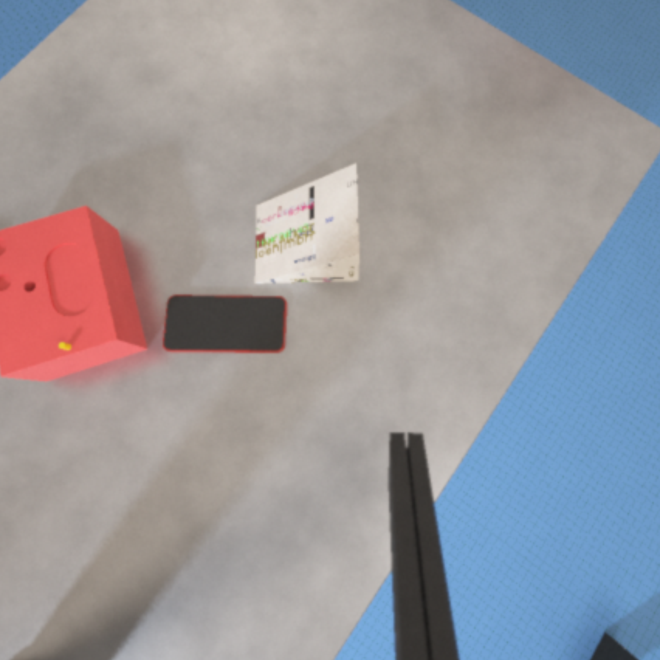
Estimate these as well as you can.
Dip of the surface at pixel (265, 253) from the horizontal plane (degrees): 36°
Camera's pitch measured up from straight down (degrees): 11°
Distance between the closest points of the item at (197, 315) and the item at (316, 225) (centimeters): 1.7 centimeters
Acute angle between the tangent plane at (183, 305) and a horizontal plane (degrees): 0°
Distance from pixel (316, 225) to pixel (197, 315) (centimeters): 17.6 centimeters
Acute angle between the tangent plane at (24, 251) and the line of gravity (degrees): 90°
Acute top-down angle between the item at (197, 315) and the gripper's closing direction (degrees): 0°
